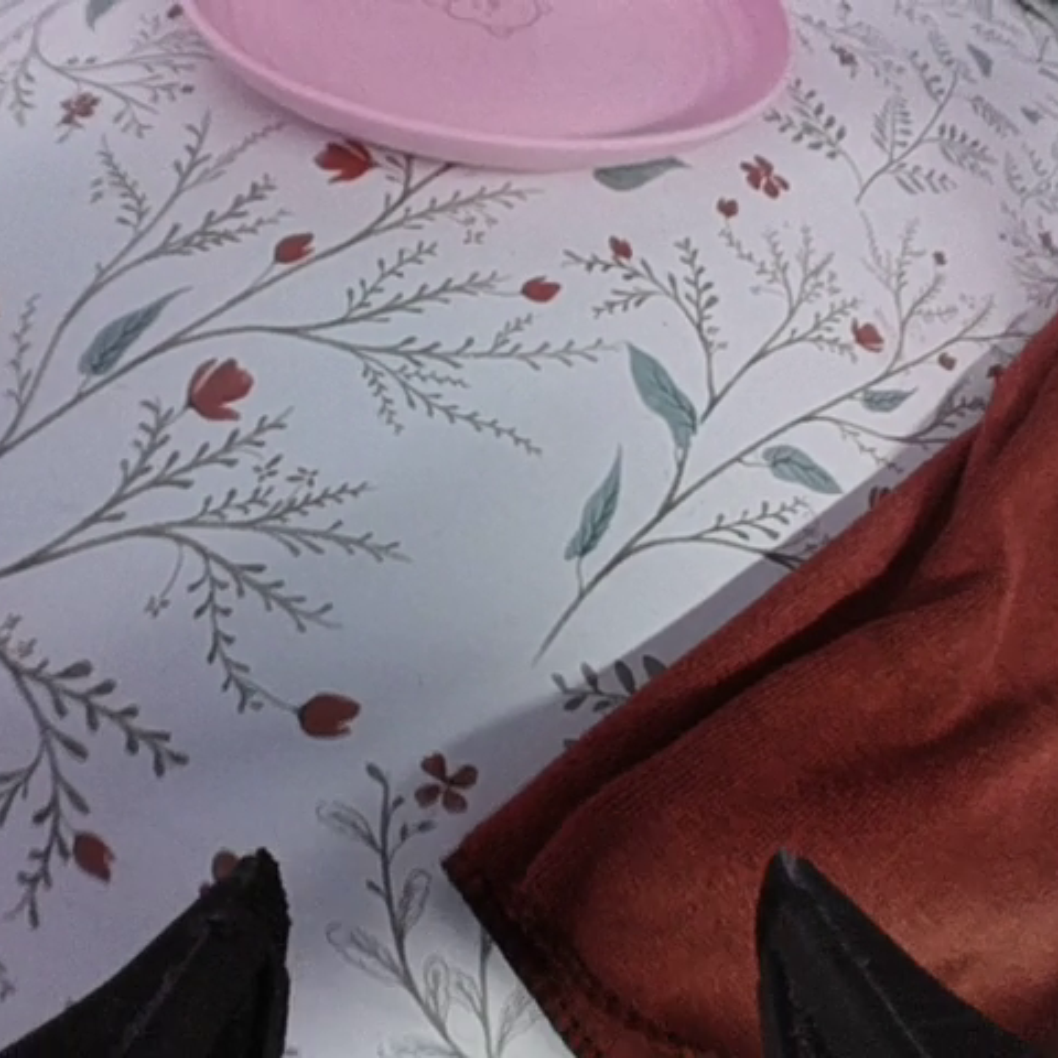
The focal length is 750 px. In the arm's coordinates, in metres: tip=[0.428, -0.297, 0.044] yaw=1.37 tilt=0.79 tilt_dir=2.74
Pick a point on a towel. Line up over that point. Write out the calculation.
Towel: at (970, 710)
Going straight down, the gripper lands at: (487, 869)
Offset right in the image ≈ 0.112 m
Offset up in the image ≈ 0.025 m
Image right, in the arm's axes = (cos(yaw), sin(yaw)) = (cos(1.37), sin(1.37)) = (0.199, 0.980)
Image up, in the arm's axes = (-sin(yaw), cos(yaw)) = (-0.980, 0.199)
Move = offset right * image right + offset up * image up = 0.112 * (0.199, 0.980) + 0.025 * (-0.980, 0.199) = (-0.002, 0.115) m
New position = tip + move = (0.428, -0.297) + (-0.002, 0.115) = (0.426, -0.182) m
Distance to move = sqrt((-0.002)^2 + 0.115^2) = 0.115 m
Lined up before moving (within 0.02 m)? 0.115 >= 0.02, so no
